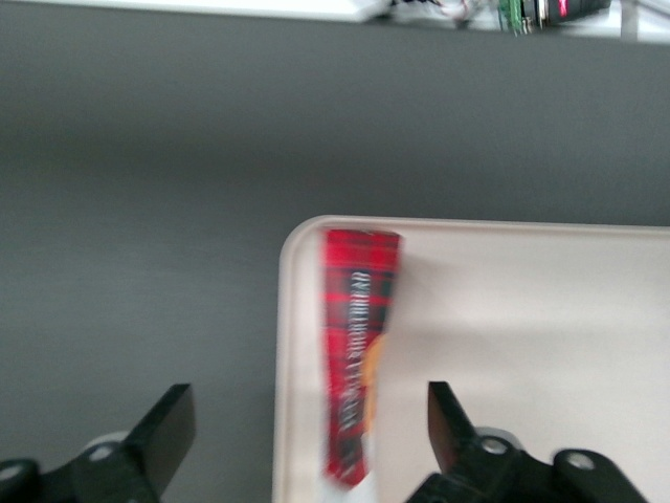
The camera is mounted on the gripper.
depth of the large flat pale cream-pink tray near [523, 346]
(in mm)
=> approximately 301 mm
what is distance of point [637, 436] to the camera
(in mm)
=> approximately 301 mm
For this image, determine the depth of point [126, 376]. (in mm)
=> approximately 286 mm
Seen from the camera, which is farther off, point [263, 217] or point [98, 480]?
=> point [263, 217]
Where along the depth axis is point [505, 465], counting from the camera (mm)?
=> approximately 96 mm
